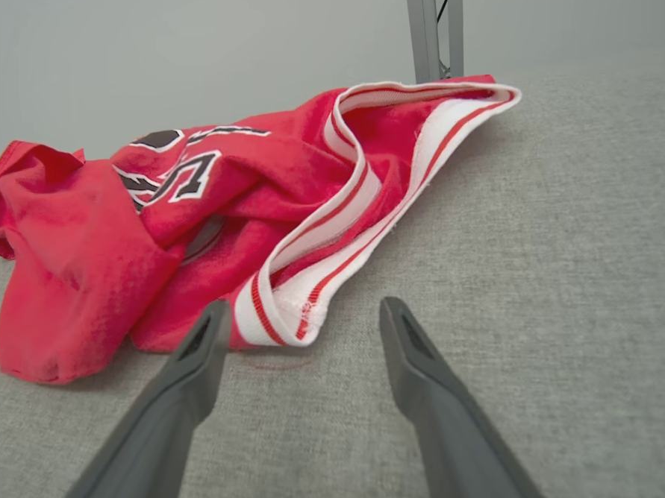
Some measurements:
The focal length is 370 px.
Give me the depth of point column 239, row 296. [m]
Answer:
0.125 meters
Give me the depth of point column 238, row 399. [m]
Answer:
0.116 meters
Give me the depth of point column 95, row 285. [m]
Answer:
0.122 meters
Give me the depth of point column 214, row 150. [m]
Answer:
0.142 meters
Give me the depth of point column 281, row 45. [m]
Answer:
0.550 meters
